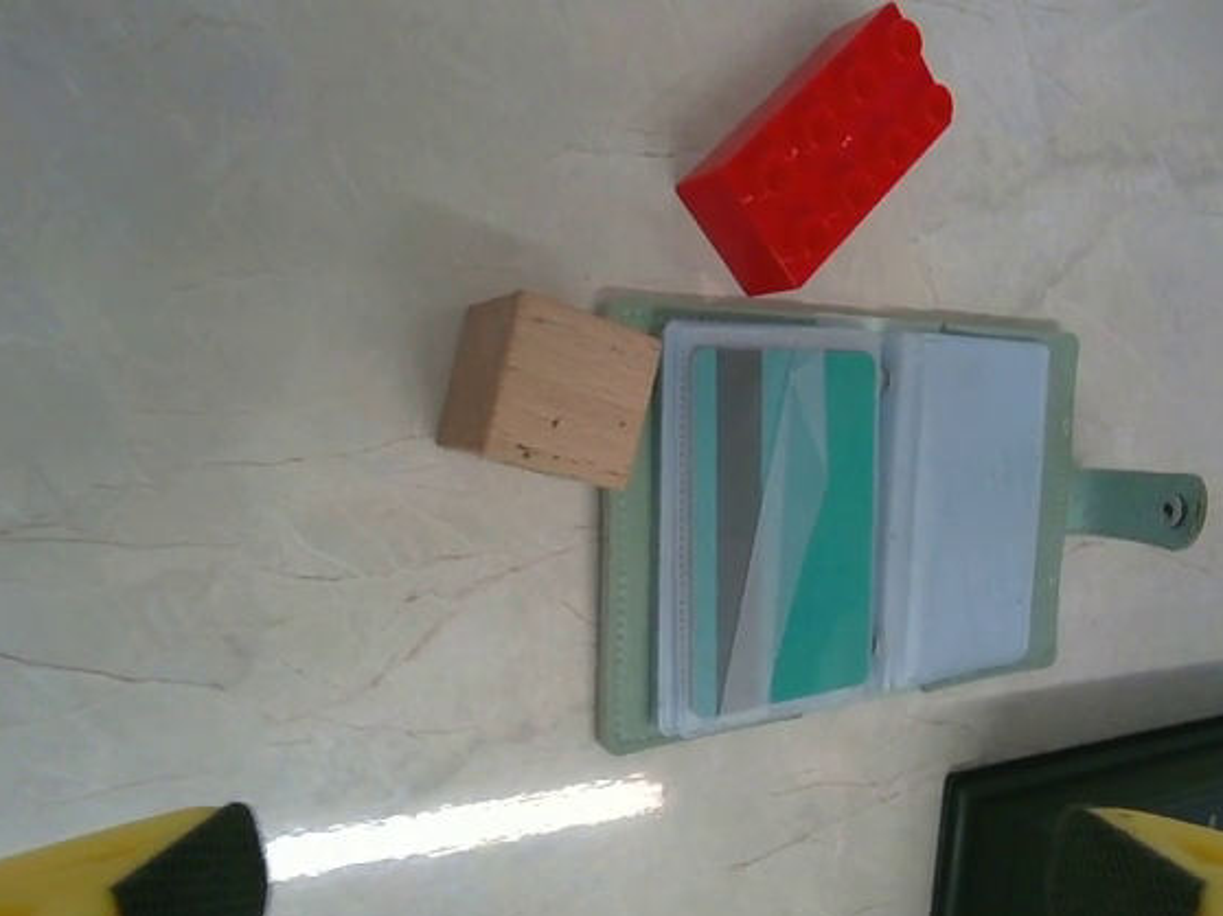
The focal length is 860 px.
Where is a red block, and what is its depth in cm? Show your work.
Pixel: (809, 163)
Endpoints: (720, 253), (921, 55)
Apparent span = √((921 − 720)² + (253 − 55)²) = 282 px
Physical span ≈ 6.5 cm
Depth = focal length × physical span ÷ apparent span = 860 × 6.5 ÷ 282 = 19.8 cm
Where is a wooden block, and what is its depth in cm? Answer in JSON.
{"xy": [553, 382], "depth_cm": 15.4}
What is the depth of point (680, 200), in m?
0.195
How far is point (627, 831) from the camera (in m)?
0.210
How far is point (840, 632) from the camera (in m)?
0.221
